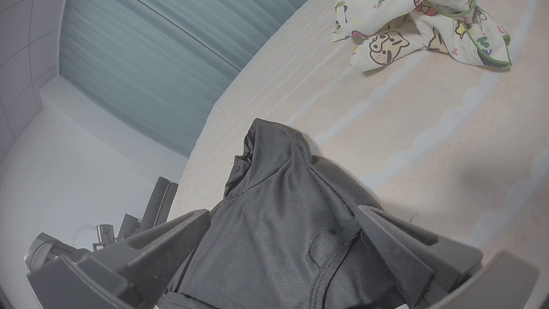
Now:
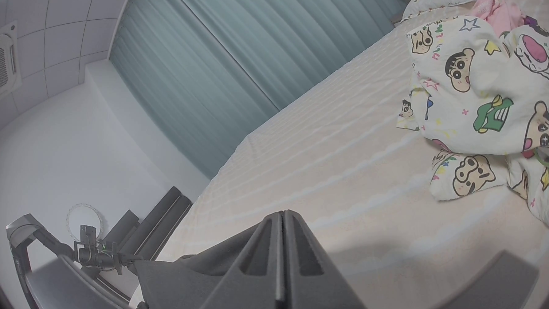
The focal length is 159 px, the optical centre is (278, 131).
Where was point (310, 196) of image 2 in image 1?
[270, 116]
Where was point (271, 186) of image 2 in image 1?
[240, 126]
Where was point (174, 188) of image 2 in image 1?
[160, 178]
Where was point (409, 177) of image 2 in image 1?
[342, 70]
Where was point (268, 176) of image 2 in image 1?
[236, 121]
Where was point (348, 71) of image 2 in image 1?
[297, 17]
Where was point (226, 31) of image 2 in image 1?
[171, 5]
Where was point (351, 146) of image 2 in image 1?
[298, 69]
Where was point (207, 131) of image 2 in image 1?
[176, 112]
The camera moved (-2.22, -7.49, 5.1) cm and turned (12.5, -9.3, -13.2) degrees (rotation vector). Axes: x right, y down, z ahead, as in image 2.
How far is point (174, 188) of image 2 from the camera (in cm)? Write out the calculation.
Same point in image 1: (160, 178)
Lens distortion: too large to triangulate
Depth by eye ≈ 182.0 cm
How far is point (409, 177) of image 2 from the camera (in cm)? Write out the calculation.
Same point in image 1: (342, 70)
Lens distortion: too large to triangulate
Depth by eye ≈ 16.4 cm
